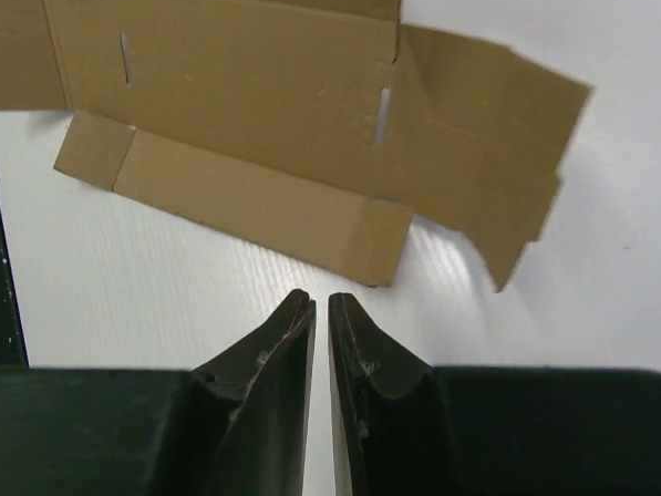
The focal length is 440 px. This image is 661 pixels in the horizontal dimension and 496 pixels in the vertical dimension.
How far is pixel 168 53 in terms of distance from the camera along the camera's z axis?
256 millimetres

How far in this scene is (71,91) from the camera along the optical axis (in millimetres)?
295

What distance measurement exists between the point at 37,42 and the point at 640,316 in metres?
0.39

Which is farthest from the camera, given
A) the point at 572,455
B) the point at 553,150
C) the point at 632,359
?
the point at 632,359

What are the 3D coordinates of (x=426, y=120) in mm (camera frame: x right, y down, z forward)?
(48, -63, 214)

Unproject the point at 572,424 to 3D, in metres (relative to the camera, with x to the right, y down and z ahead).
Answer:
(0.017, 0.013, 0.031)

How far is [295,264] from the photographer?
265mm

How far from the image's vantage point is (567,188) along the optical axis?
9.28 inches

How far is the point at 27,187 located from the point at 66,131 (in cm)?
5.2

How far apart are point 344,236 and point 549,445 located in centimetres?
22.7

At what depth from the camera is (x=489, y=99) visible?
18.9 cm

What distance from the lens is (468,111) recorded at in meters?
0.20

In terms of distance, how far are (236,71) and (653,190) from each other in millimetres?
235

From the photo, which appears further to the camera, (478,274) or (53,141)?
(53,141)

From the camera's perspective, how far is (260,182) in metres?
0.27

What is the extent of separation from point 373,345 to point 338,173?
17.5cm

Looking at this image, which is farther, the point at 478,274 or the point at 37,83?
the point at 37,83

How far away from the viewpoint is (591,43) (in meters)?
0.24

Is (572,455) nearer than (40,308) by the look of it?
Yes

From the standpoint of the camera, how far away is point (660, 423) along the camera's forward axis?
0.103 feet

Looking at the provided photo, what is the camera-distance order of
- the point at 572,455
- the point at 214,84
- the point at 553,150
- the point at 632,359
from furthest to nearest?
the point at 214,84 → the point at 632,359 → the point at 553,150 → the point at 572,455

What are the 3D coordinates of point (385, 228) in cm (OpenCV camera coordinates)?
(3.2, -1.1, 24.8)

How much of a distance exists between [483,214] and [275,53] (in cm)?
13.8
